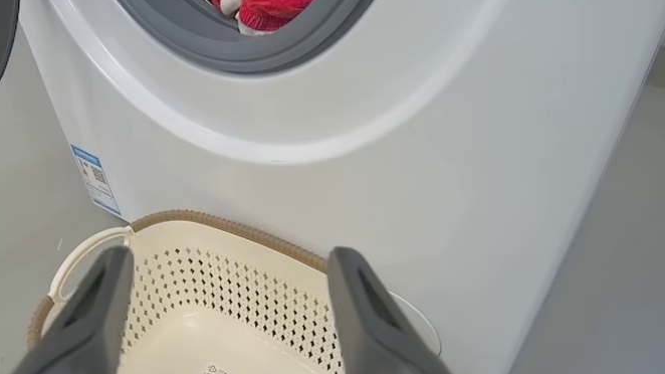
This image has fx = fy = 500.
Give me the range from the camera to the spot at pixel column 386, row 5. Answer in a sentence.

That's 34.0 centimetres.

distance camera the spot at pixel column 597, row 31
Tell me briefly.

Depth: 27.5 centimetres.

How far away does the spot at pixel column 404, row 127 sit from the point where this was shot? Tell me briefly.

35.7 centimetres, roughly.

Say how much deeper the spot at pixel column 276, row 322 sits than the spot at pixel column 502, row 102. Tell me briefly.

23.7 centimetres.

For this image, determine the depth of the spot at pixel column 372, row 80. Answer in a sentence.

That's 37.2 centimetres.

What's the depth to the spot at pixel column 599, row 307? Tell me briefly.

63.8 centimetres, roughly.

